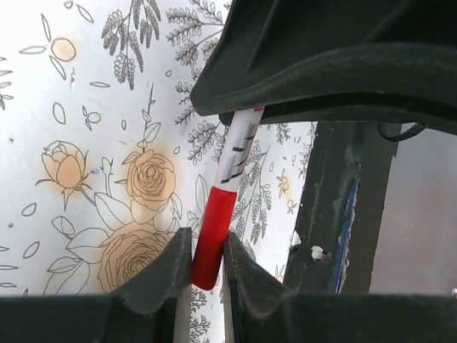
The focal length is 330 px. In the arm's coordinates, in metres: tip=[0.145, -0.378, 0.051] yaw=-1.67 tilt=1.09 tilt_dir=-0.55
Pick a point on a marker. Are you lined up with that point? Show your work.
Marker: pixel (222, 195)
Spot straight below the gripper: (177, 233)
Offset right in the image ≈ -0.009 m, ignoring height (the point only appears right of the landing spot because of the viewpoint)
Offset up in the image ≈ 0.017 m
Image right, in the arm's axes = (cos(yaw), sin(yaw)) = (cos(-1.67), sin(-1.67)) = (-0.099, -0.995)
Image up, in the arm's axes = (-sin(yaw), cos(yaw)) = (0.995, -0.099)
Move = offset right × image right + offset up × image up = -0.009 × (-0.099, -0.995) + 0.017 × (0.995, -0.099) = (0.018, 0.007) m
New position = tip + move = (0.145, -0.378) + (0.018, 0.007) = (0.163, -0.371) m
Distance to move = √(0.018² + 0.007²) = 0.019 m
Lined up (within 0.02 m)? 0.019 < 0.02, so yes
